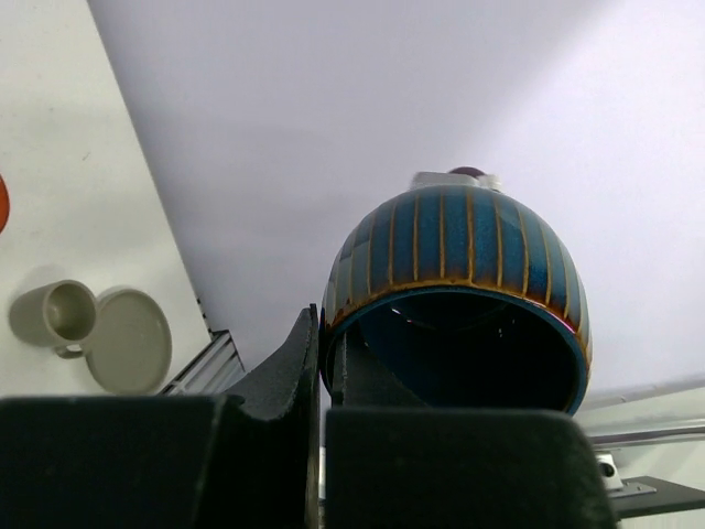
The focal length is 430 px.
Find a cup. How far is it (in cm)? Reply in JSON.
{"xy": [40, 327], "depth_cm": 41.3}
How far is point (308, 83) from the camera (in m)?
0.65
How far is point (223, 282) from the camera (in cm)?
78.9
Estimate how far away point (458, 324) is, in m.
0.16
